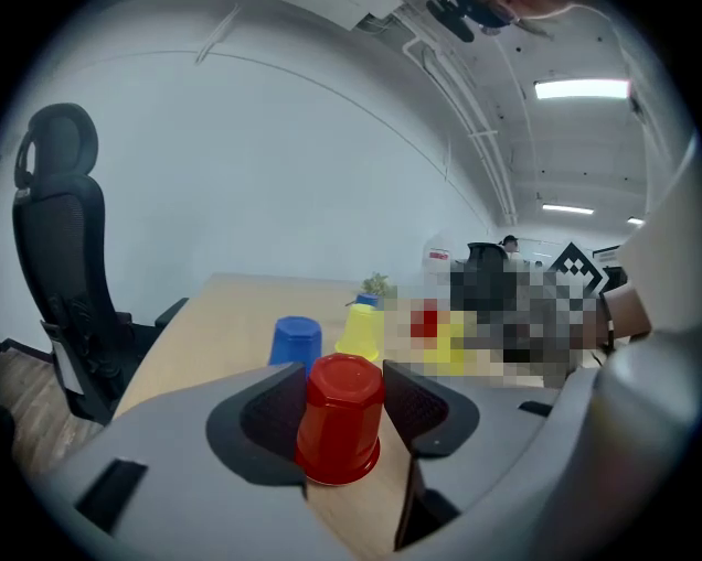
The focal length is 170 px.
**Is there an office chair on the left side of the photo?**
Yes, a black one.

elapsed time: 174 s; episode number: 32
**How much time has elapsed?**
174 s

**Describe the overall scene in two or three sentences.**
A gripper holds a red plastic cup over a light wooden table, with more coloured cups and a small plant further back. A black chair stands to the left in front of a plain white wall. On the right, the room opens up under a white ceiling with pipes and lights, and part of the view is pixelated.

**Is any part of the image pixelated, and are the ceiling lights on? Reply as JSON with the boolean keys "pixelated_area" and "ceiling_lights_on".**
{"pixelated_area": true, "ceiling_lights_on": true}

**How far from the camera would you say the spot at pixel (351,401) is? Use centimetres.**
7.7 centimeters

